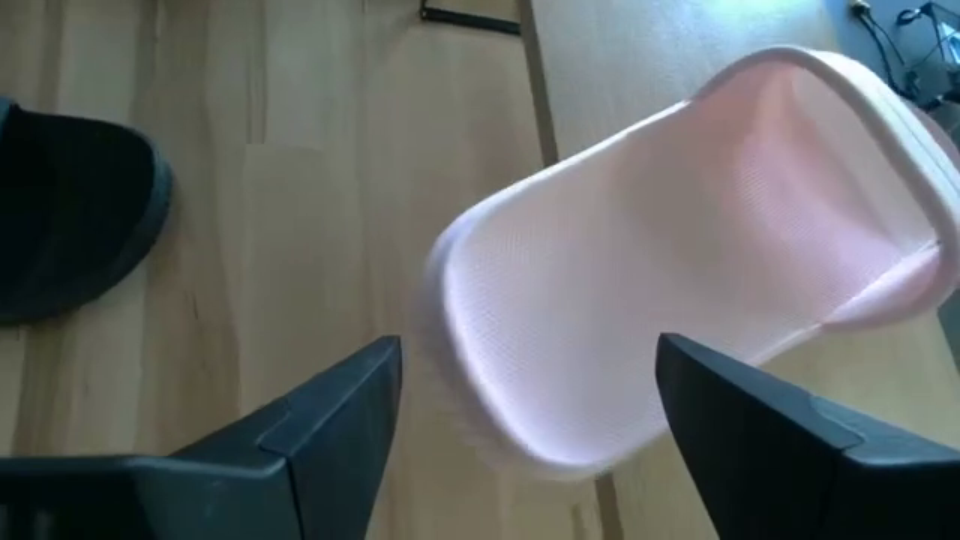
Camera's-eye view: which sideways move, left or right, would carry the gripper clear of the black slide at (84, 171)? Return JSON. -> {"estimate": "right"}
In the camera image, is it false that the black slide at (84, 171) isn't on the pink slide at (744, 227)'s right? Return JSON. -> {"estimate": "no"}
